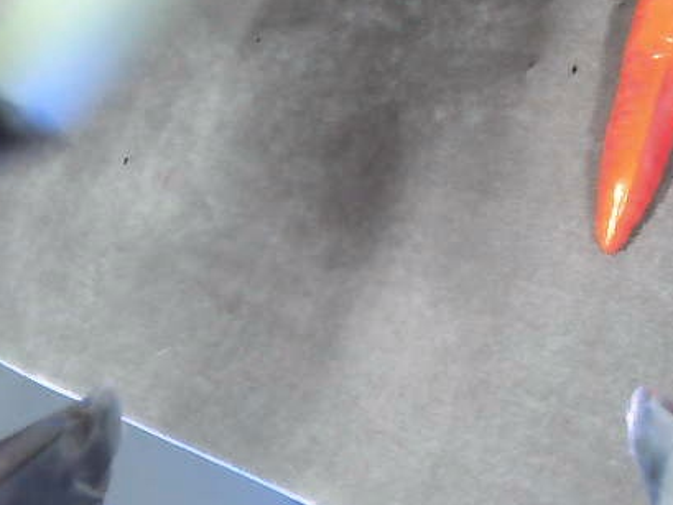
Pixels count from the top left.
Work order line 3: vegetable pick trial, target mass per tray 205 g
So how far away from us is the surface at (591, 130) in this picture?
368 millimetres.
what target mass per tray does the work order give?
The target mass per tray is 205 g.
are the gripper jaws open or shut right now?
The gripper jaws are open.
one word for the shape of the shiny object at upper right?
Tapered
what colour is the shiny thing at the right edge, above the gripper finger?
Bright orange-red
Quick one: depth of the mottled bench at (334, 201)?
Estimated at 422 millimetres.
